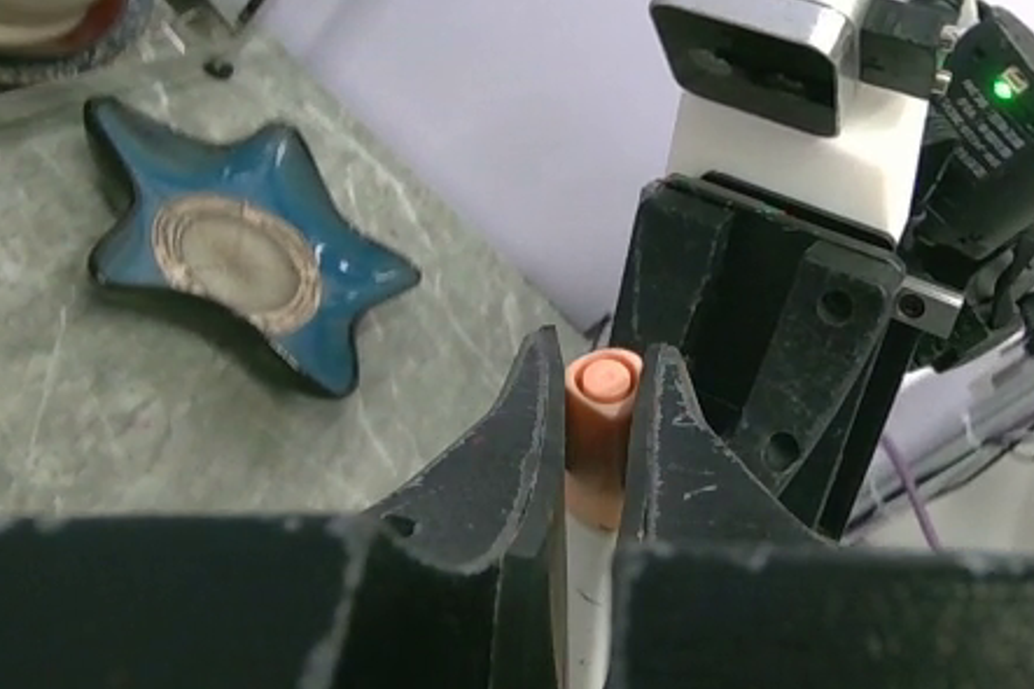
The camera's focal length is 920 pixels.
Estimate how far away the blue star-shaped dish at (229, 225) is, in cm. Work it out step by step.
Real size ≈ 18.0 cm
Edge pixels: (98, 159), (386, 298)
Size in pixels = sqrt((386 - 98)^2 + (298 - 159)^2) = 320 px
Distance = focal length * real size / size in pixels = 920 * 18.0 / 320 = 51.8 cm
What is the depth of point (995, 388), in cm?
82.0
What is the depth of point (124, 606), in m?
0.032
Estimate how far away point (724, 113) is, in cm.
22.0
